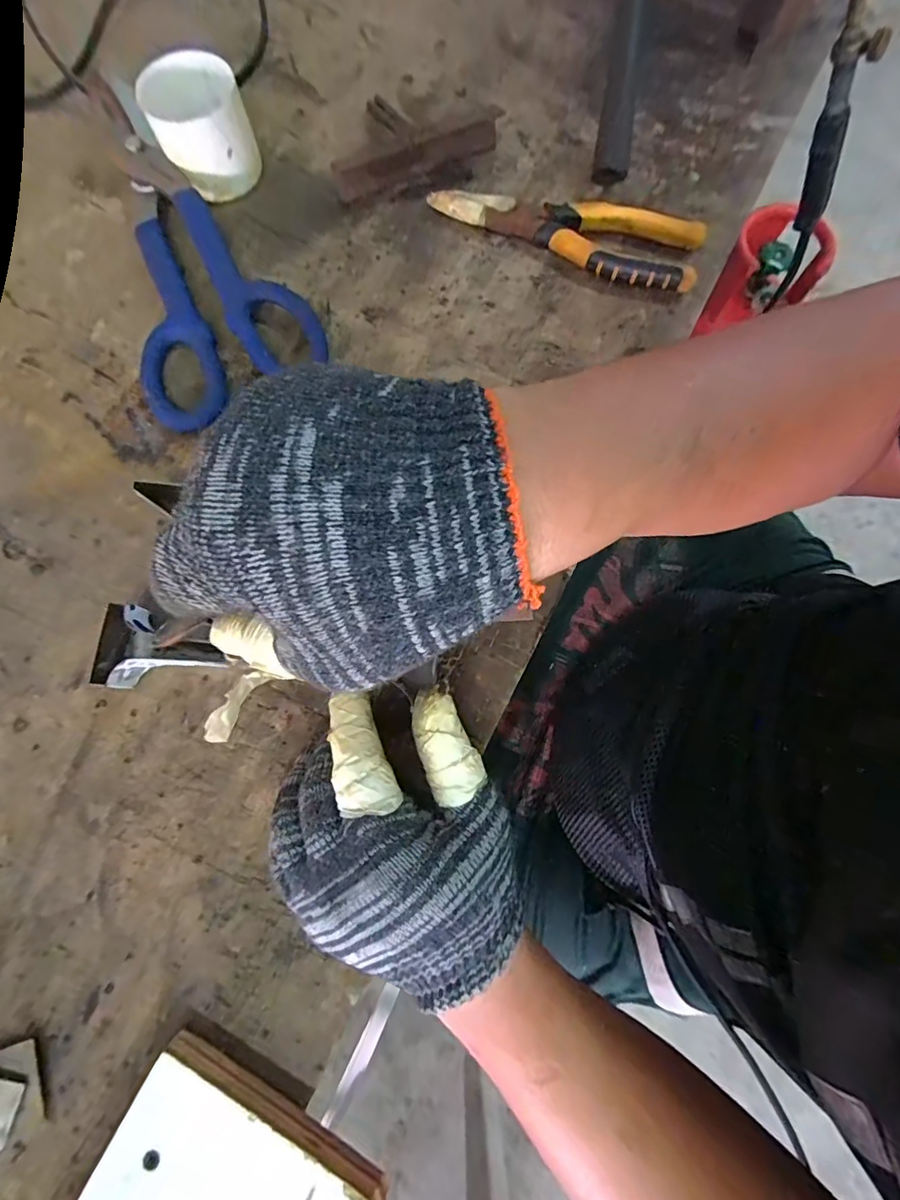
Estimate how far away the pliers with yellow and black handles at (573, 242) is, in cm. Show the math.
Opposite edges: (426, 197), (696, 281)
Physical size ≈ 19.6 cm
Size in the image = √((696 − 426)² + (281 − 197)²) = 283 px
Focal length ≈ 500 px
Depth = focal length × physical size / size in the image = 500 × 19.6 / 283 = 34.6 cm
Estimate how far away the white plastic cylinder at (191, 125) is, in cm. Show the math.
Opposite edges: (167, 53), (239, 198)
Physical size ≈ 11.6 cm
Size in the image = √((239 − 167)² + (198 − 53)²) = 162 px
Depth = focal length × physical size / size in the image = 500 × 11.6 / 162 = 35.8 cm
